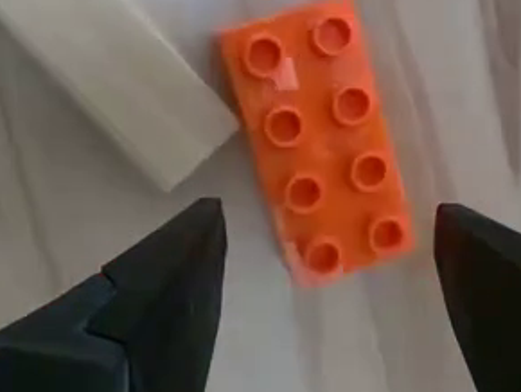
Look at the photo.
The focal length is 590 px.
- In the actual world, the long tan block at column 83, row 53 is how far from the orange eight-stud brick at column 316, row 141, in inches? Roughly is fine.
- about 2 in
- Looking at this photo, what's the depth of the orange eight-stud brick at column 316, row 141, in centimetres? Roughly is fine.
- about 14 cm
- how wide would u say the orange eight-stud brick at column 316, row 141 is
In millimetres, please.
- about 32 mm
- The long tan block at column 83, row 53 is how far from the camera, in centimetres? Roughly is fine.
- about 13 cm
